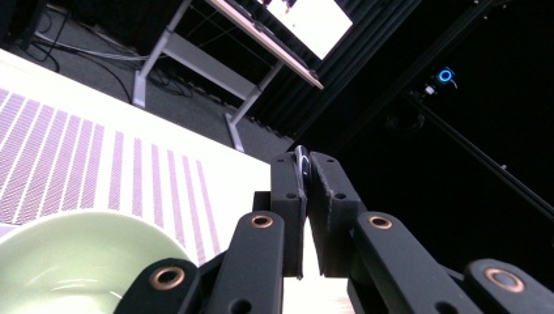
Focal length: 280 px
Operator: Depth estimate for the point at (165,244), please.
Robot: Estimated at 8.1 inches.
Operator: Distance between the point at (427,52) and the point at (244,190) please
Robot: It comes to 60.8 inches.
Operator: Point to the bowl, then give the depth in inches.
Robot: (72,261), 7.2 inches
